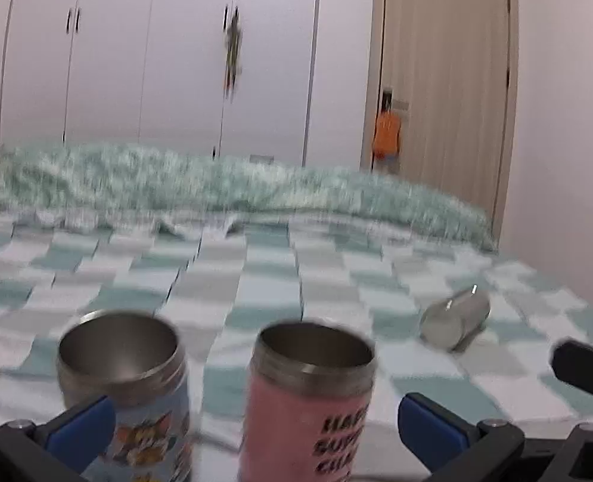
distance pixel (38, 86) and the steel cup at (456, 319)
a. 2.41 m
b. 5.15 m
a

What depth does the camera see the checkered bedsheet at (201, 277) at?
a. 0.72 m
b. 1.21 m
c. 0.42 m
a

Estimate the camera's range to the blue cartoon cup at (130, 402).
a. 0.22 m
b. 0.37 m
a

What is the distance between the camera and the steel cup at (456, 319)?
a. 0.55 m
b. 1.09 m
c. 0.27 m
a

